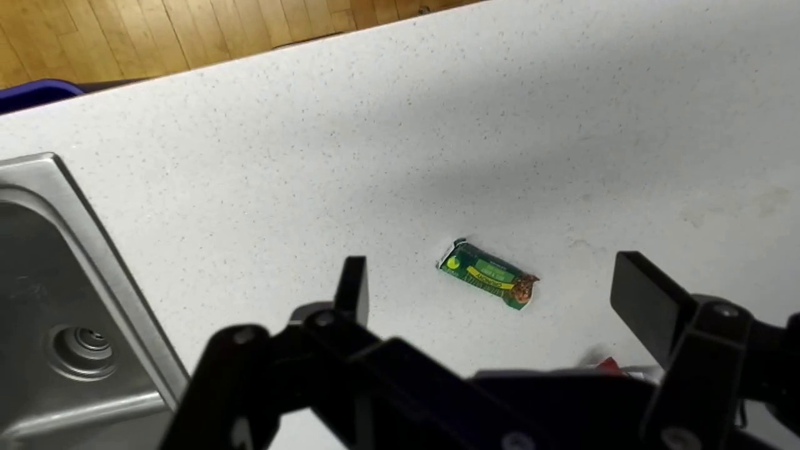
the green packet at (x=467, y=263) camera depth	0.530 meters
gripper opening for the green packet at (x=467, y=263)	0.041 meters
